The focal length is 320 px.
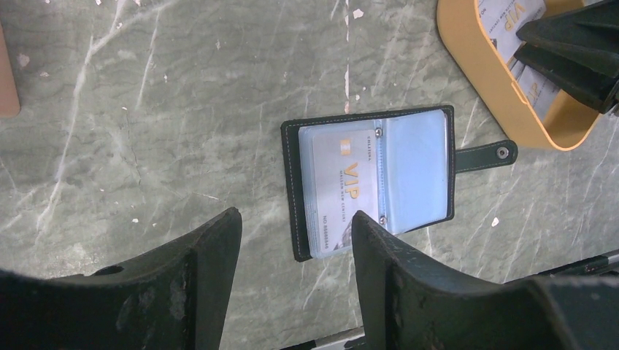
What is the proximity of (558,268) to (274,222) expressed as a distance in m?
0.367

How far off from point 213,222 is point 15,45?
0.150 meters

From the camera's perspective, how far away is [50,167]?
0.174m

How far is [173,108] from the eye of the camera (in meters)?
0.194

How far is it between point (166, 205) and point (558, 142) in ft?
1.121

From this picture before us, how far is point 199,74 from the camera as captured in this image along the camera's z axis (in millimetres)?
197

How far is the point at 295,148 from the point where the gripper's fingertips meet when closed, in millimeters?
77

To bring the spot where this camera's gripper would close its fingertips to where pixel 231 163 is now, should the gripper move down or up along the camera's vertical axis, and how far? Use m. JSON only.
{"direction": "up", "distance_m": 0.026}

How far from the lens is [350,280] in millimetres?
263

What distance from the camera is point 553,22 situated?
0.804 feet

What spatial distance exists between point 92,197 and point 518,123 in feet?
1.079

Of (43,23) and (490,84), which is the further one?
(490,84)

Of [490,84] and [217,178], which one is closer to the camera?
[217,178]

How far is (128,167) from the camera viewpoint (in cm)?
18.9

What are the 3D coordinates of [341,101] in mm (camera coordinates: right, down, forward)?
(25, -56, 236)

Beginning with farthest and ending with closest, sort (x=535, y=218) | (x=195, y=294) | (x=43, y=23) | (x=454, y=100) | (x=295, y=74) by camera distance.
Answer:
(x=535, y=218)
(x=454, y=100)
(x=295, y=74)
(x=43, y=23)
(x=195, y=294)

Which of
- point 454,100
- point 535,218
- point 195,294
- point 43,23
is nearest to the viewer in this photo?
point 195,294

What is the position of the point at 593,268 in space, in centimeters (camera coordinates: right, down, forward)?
(36.7, 11.8, 40.1)

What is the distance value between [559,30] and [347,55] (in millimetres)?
168

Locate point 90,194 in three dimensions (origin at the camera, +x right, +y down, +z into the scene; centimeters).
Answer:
(-12.8, 1.0, 18.4)

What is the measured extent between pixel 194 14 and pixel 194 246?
0.517 feet

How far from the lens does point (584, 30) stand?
0.769 feet

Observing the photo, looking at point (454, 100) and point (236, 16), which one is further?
point (454, 100)

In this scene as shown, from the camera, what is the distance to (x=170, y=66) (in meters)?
0.190

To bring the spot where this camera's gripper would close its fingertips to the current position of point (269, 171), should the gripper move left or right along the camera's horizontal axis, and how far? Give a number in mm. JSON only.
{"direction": "left", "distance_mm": 21}

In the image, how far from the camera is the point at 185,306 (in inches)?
3.18

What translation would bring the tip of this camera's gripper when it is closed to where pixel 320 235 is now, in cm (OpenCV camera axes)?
(1.4, 2.4, 7.8)
